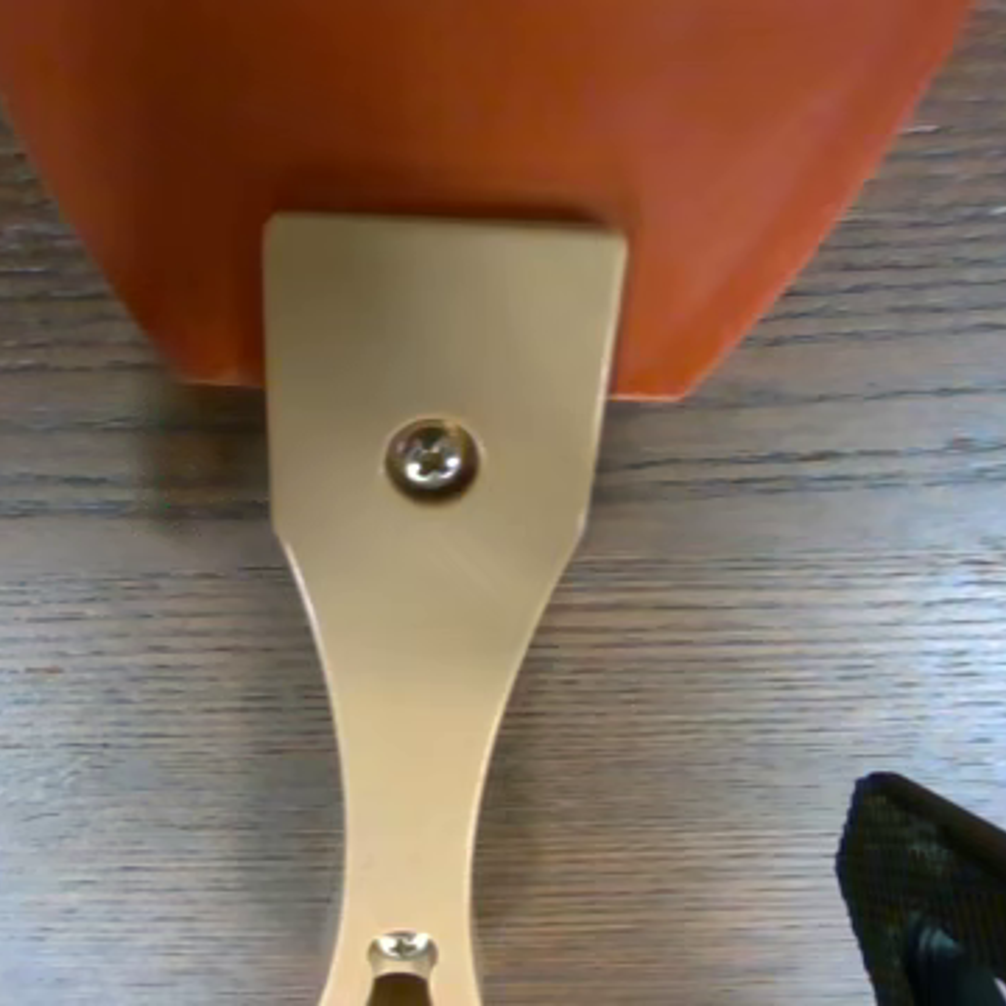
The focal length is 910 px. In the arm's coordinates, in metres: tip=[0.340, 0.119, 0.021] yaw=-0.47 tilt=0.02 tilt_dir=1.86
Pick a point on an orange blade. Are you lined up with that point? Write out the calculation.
Orange blade: at (680, 121)
Spot straight below the gripper: (413, 738)
Error right in the picture ≈ 0.024 m
Error up in the picture ≈ 0.068 m
Picture right, in the arm's axes = (cos(yaw), sin(yaw)) = (cos(-0.47), sin(-0.47)) = (0.892, -0.453)
Picture up, in the arm's axes = (-sin(yaw), cos(yaw)) = (0.453, 0.892)
Move = error right * picture right + error up * picture up = 0.024 * (0.892, -0.453) + 0.068 * (0.453, 0.892) = (0.052, 0.050) m
New position = tip + move = (0.340, 0.119) + (0.052, 0.050) = (0.392, 0.169) m
Length of the move = sqrt(0.052^2 + 0.050^2) = 0.072 m
Lined up (within 0.02 m)? 0.072 >= 0.02, so no
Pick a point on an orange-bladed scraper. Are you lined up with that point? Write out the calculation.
Orange-bladed scraper: at (451, 213)
Spot straight below the gripper: (413, 738)
Error right in the picture ≈ 0.003 m
Error up in the picture ≈ 0.060 m
Picture right, in the arm's axes = (cos(yaw), sin(yaw)) = (cos(-0.47), sin(-0.47)) = (0.892, -0.453)
Picture up, in the arm's axes = (-sin(yaw), cos(yaw)) = (0.453, 0.892)
Move = error right * picture right + error up * picture up = 0.003 * (0.892, -0.453) + 0.060 * (0.453, 0.892) = (0.030, 0.052) m
New position = tip + move = (0.340, 0.119) + (0.030, 0.052) = (0.370, 0.171) m
Length of the move = sqrt(0.030^2 + 0.052^2) = 0.060 m
Lined up (within 0.02 m)? 0.060 >= 0.02, so no
